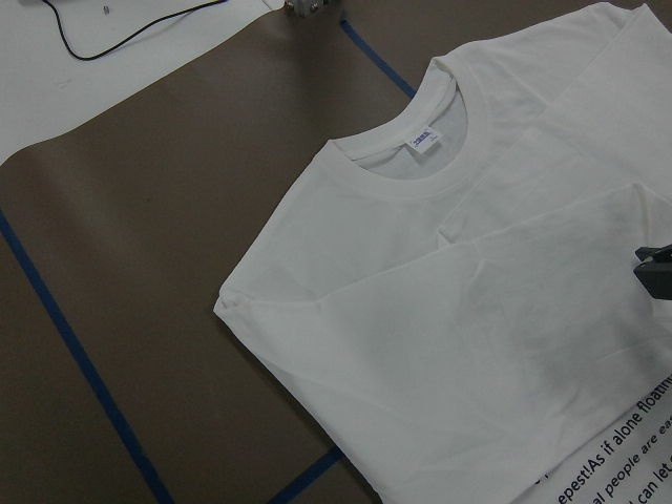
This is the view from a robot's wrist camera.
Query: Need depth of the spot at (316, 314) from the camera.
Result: Around 42.0 cm
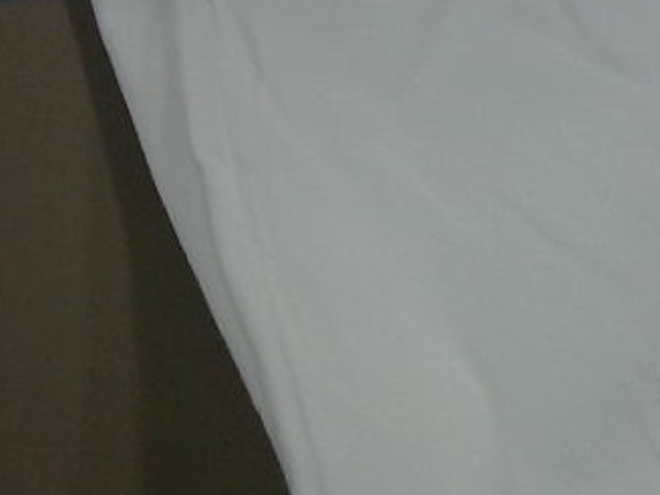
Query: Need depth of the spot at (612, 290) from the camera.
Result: Around 23.5 cm
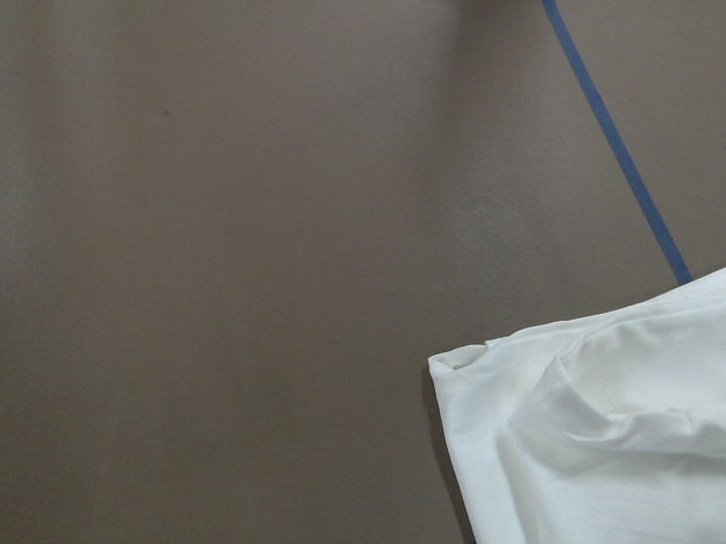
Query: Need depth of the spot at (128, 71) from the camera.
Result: Around 35.1 cm
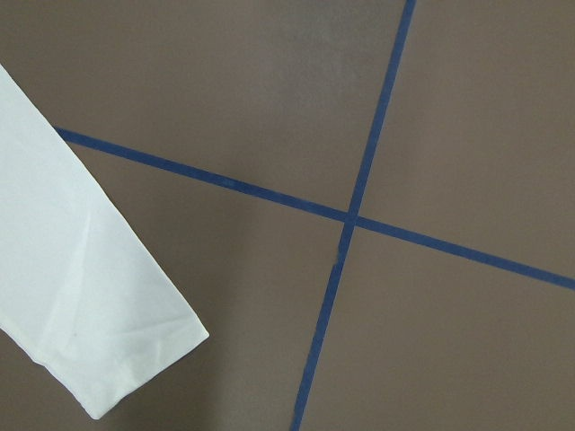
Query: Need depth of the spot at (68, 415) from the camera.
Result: Around 36.4 cm
